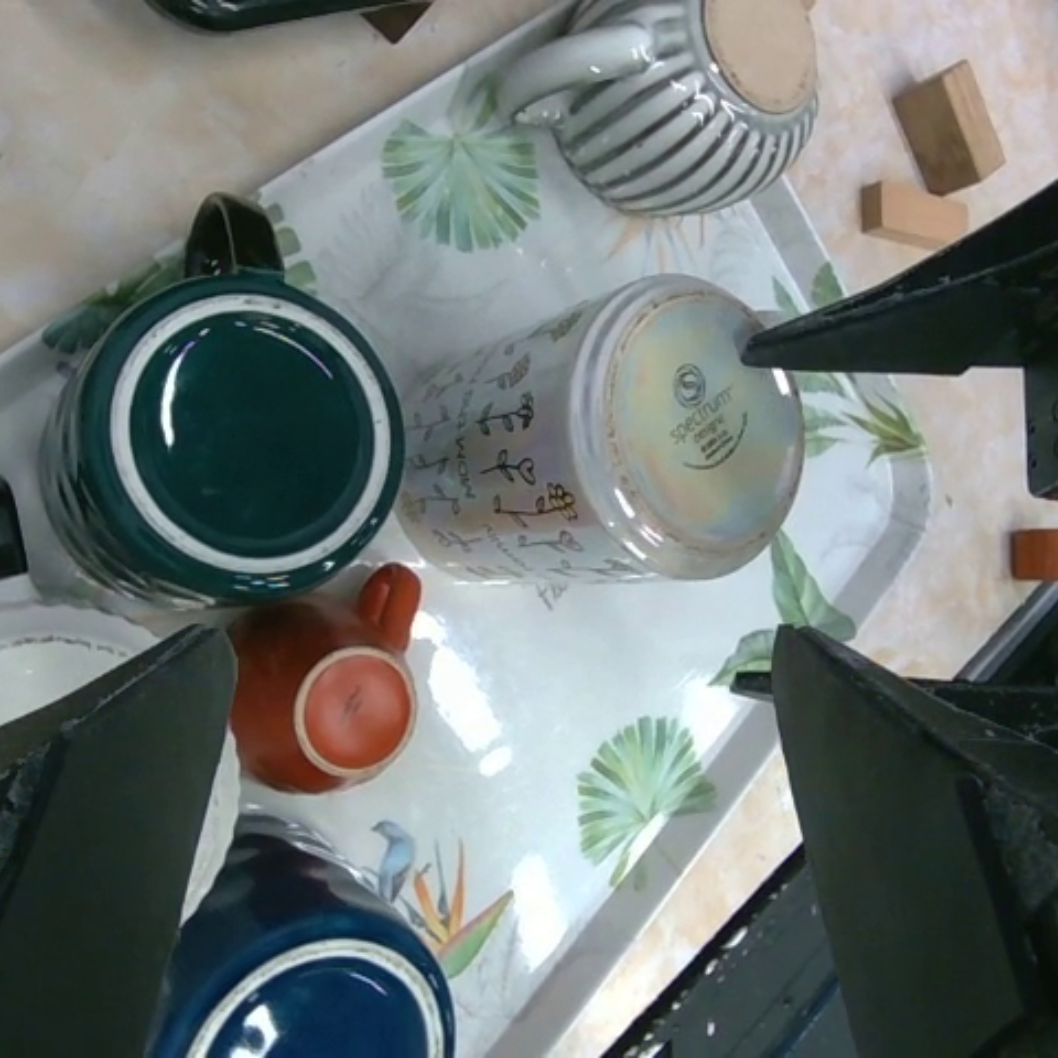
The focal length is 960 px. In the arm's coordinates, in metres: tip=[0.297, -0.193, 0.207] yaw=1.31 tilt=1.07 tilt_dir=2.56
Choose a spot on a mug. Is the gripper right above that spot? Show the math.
Mug: at (219, 441)
Going straight down, the gripper lands at: (211, 643)
Gap right in the image ≈ -0.021 m
Gap up in the image ≈ 0.049 m
Image right, in the arm's axes = (cos(yaw), sin(yaw)) = (cos(1.31), sin(1.31)) = (0.258, 0.966)
Image up, in the arm's axes = (-sin(yaw), cos(yaw)) = (-0.966, 0.258)
Move = gap right × image right + gap up × image up = -0.021 × (0.258, 0.966) + 0.049 × (-0.966, 0.258) = (-0.053, -0.008) m
Target = tip + move = (0.297, -0.193) + (-0.053, -0.008) = (0.244, -0.201) m
Distance to move = √((-0.053)² + (-0.008)²) = 0.054 m
Lined up (within 0.02 m)? 0.054 ≥ 0.02, so no
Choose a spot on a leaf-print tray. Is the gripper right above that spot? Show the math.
Leaf-print tray: at (532, 827)
Going straight down, the gripper lands at: (211, 643)
Gap right in the image ≈ 0.126 m
Gap up in the image ≈ -0.071 m
Image right, in the arm's axes = (cos(yaw), sin(yaw)) = (cos(1.31), sin(1.31)) = (0.258, 0.966)
Image up, in the arm's axes = (-sin(yaw), cos(yaw)) = (-0.966, 0.258)
Move = gap right × image right + gap up × image up = 0.126 × (0.258, 0.966) + (-0.071) × (-0.966, 0.258) = (0.101, 0.103) m
Target = tip + move = (0.297, -0.193) + (0.101, 0.103) = (0.398, -0.090) m
Distance to move = √(0.101² + 0.103²) = 0.144 m
Lined up (within 0.02 m)? 0.144 ≥ 0.02, so no
